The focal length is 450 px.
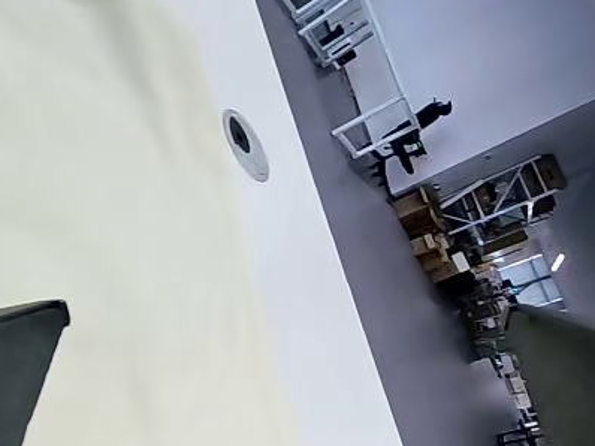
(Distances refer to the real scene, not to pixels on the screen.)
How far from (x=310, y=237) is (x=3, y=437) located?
36.4 cm

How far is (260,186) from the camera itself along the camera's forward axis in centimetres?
37.2

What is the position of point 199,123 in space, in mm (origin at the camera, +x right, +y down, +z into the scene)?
(-67, -67, 319)

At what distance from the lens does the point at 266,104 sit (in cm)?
47.8

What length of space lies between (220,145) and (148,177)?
100 mm

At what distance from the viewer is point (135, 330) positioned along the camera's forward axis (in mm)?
180

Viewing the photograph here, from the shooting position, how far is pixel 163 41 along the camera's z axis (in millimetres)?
323

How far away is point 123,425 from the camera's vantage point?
15.4 centimetres

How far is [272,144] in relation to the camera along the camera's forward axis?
44.3 centimetres

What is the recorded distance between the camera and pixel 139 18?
305 millimetres

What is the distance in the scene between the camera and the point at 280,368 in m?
0.270

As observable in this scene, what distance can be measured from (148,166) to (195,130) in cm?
7.0

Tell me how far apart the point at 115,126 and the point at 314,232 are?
242 mm

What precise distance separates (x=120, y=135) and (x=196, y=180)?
0.057 m

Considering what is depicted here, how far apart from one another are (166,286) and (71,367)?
0.069m

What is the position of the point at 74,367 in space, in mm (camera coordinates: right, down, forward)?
(-76, 49, 148)

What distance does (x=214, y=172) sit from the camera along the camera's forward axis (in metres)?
0.311

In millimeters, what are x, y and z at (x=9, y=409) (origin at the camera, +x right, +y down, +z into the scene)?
(-50, 32, 74)
